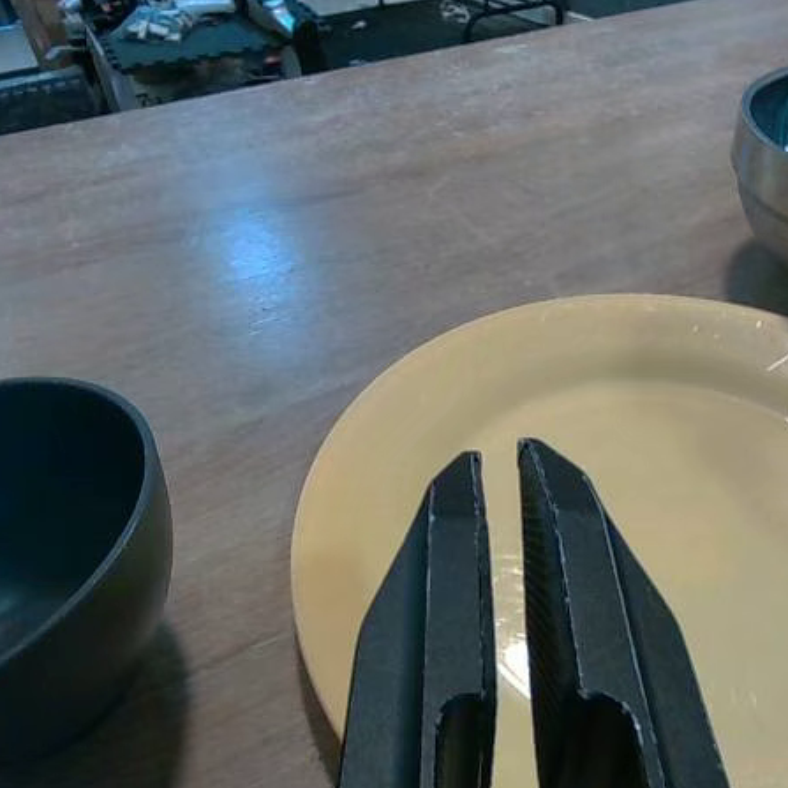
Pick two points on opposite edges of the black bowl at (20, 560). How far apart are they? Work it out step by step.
Physical size ≈ 8.8 cm
Endpoints: (20, 379), (20, 762)
Size in the image = 762 - 379 = 383 px
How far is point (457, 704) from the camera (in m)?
0.065
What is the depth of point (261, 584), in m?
0.200
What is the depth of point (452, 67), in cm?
58.1
